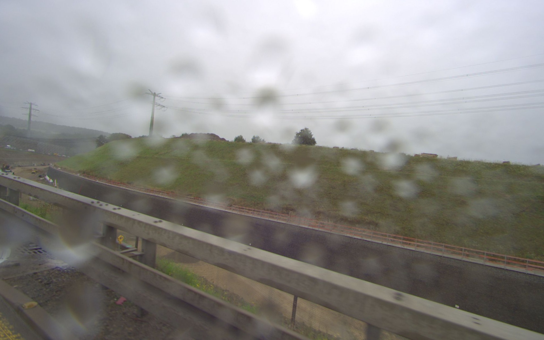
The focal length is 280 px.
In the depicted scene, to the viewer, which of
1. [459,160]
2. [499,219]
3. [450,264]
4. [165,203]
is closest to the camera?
[450,264]

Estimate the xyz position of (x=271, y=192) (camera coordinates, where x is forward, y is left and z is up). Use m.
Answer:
(56.51, 0.35, -2.96)

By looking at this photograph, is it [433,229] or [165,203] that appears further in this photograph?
[165,203]

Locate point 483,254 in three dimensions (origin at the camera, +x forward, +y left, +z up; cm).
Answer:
(3097, -2329, -824)

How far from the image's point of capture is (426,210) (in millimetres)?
41489

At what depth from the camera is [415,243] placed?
34.7m

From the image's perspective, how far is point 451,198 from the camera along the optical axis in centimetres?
4229

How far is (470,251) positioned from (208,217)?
43002mm

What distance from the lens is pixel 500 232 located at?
3513 cm

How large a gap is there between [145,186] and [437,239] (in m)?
71.2

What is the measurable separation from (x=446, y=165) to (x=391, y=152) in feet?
36.3

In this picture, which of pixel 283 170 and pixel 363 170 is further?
pixel 283 170

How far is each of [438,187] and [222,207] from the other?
124ft

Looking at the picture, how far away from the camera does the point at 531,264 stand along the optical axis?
28781 millimetres

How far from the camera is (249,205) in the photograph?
54660mm

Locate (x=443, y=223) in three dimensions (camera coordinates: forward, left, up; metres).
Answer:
(38.69, -23.61, -6.06)

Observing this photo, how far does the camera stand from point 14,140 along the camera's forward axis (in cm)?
595

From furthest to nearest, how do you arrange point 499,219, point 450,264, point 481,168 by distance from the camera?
point 481,168
point 499,219
point 450,264

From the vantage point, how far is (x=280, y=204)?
51.3m

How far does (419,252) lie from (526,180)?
26.1 meters

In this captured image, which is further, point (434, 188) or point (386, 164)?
point (386, 164)

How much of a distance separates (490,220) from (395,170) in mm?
19991

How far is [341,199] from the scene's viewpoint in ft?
160
